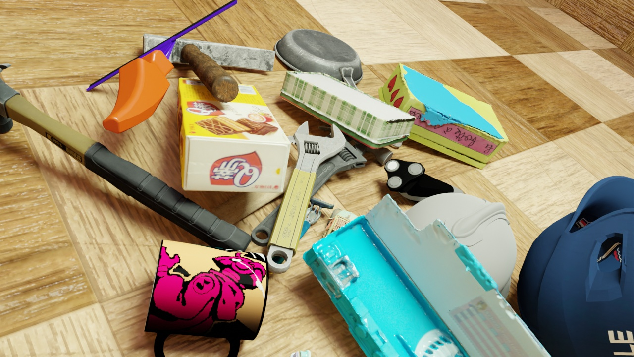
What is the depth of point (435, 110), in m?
0.792
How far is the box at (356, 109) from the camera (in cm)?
73.6
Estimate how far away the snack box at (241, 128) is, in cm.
56.1
